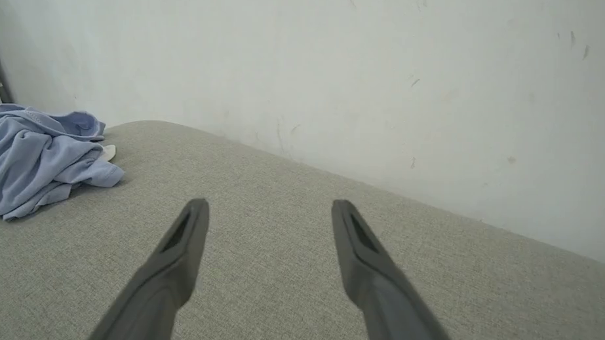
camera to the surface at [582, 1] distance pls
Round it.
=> 36 centimeters.
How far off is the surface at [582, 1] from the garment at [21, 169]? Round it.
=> 64 centimeters.
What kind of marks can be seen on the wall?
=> Small dark scuffs and faint scratches
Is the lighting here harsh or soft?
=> The lighting is soft and fairly dim, without harsh shadows.
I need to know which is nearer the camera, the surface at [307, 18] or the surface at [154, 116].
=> The surface at [307, 18].
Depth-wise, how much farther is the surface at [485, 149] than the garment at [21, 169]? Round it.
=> 15 centimeters.
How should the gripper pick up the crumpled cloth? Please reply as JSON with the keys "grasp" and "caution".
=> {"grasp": "pinch a raised fold of the fabric between the two fingers and lift slowly", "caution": "the cloth is soft and bunched up, so it may unfold or drag as it is lifted"}
